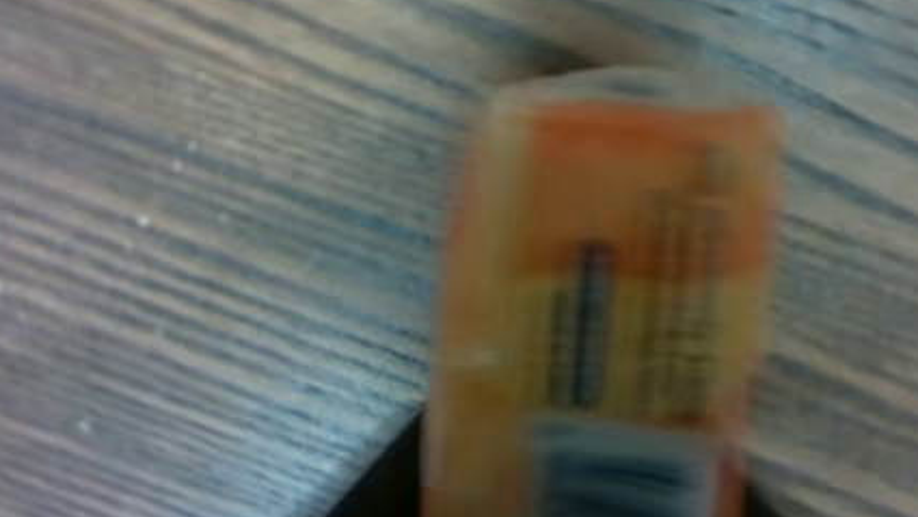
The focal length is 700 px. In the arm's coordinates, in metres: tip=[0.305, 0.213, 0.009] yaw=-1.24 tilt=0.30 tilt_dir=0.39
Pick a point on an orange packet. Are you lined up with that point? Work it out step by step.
Orange packet: at (614, 217)
Where the gripper would land: (563, 386)
Error right in the picture ~ 0.005 m
Error up in the picture ~ 0.036 m
Picture right, in the arm's axes = (cos(yaw), sin(yaw)) = (cos(-1.24), sin(-1.24)) = (0.325, -0.946)
Picture up, in the arm's axes = (-sin(yaw), cos(yaw)) = (0.946, 0.325)
Move = error right * picture right + error up * picture up = 0.005 * (0.325, -0.946) + 0.036 * (0.946, 0.325) = (0.036, 0.007) m
New position = tip + move = (0.305, 0.213) + (0.036, 0.007) = (0.341, 0.220) m
Length of the move = sqrt(0.036**2 + 0.007**2) = 0.037 m
Lined up (within 0.02 m)? 0.037 >= 0.02, so no
